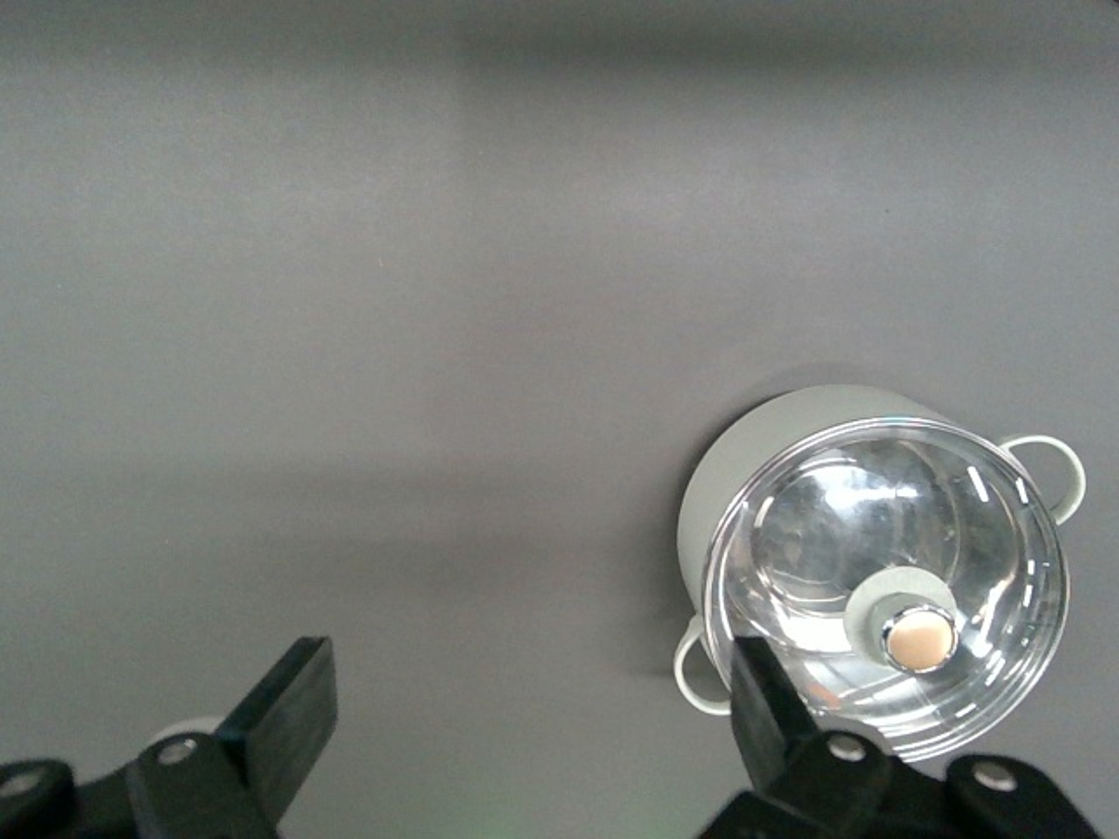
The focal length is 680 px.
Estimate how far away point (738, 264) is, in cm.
53.8
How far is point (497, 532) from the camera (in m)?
0.588
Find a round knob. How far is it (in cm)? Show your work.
Pixel: (918, 637)
Opposite edges: (886, 650), (954, 627)
Apparent size = √((954 - 886)² + (650 - 627)²) = 72 px
Actual size ≈ 4.2 cm
Distance = focal length · actual size / apparent size = 680 · 4.2 / 72 = 39.7 cm
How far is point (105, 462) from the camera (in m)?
0.585
